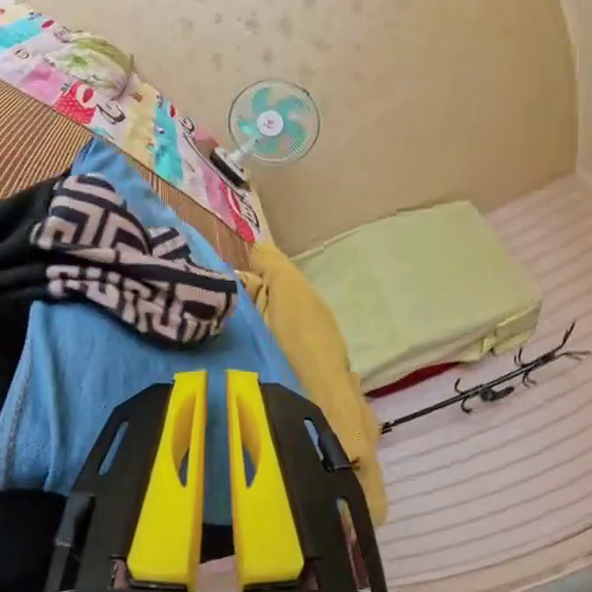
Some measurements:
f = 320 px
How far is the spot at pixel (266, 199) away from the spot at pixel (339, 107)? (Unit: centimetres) 55.6
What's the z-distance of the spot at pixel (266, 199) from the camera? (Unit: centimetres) 159.0
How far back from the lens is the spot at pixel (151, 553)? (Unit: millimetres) 44
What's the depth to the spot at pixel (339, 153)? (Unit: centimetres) 150.5
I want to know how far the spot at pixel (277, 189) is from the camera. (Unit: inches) 61.7
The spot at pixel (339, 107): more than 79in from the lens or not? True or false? False.
